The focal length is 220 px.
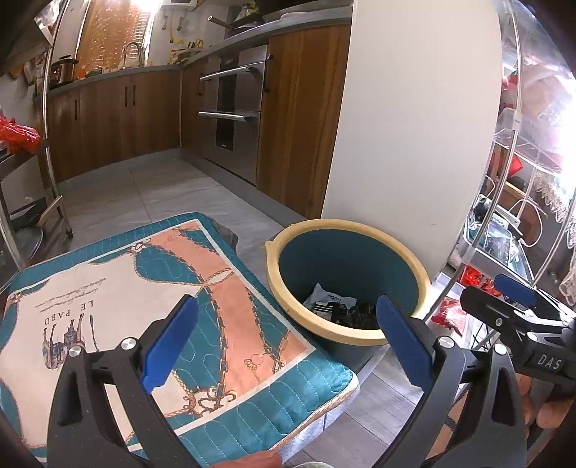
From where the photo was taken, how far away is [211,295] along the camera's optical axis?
278 millimetres

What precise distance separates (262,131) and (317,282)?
0.599 meters

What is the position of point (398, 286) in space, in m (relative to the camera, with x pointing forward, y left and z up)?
(0.360, -0.207, -0.092)

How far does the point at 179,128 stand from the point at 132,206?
2.889ft

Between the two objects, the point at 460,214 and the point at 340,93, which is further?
the point at 340,93

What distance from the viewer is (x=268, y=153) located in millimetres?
785

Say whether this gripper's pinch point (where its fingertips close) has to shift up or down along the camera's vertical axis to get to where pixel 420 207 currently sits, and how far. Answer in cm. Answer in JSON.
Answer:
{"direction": "up", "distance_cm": 8.8}

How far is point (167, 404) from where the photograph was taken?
5.77 inches

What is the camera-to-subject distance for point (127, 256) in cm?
31.2

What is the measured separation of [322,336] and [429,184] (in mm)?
311

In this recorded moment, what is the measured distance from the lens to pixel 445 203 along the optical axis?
31.1cm

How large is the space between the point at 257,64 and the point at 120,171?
1.288 metres

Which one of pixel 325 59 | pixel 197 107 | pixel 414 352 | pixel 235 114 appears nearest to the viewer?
pixel 414 352

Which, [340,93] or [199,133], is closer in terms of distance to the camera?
[340,93]

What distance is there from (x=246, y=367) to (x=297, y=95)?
0.701 meters

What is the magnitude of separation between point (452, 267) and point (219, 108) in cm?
127.4

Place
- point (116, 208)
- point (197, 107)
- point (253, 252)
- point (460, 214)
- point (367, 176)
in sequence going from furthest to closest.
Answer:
point (197, 107), point (116, 208), point (253, 252), point (367, 176), point (460, 214)

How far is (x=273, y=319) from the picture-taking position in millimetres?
253

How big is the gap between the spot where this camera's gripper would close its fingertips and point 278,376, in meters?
0.124

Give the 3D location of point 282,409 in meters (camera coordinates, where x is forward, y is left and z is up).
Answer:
(0.162, 0.002, -0.163)

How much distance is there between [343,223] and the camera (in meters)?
0.415

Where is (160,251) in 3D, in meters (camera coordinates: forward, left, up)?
(0.334, 0.212, -0.026)

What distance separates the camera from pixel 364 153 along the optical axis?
1.328ft

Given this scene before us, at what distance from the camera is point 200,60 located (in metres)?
0.949

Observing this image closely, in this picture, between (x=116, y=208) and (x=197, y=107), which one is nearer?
(x=116, y=208)

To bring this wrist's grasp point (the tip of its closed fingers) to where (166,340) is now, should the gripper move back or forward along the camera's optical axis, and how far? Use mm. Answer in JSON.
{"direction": "back", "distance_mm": 58}

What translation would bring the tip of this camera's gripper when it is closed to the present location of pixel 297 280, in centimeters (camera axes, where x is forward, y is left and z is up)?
(30.0, -2.5, -5.2)
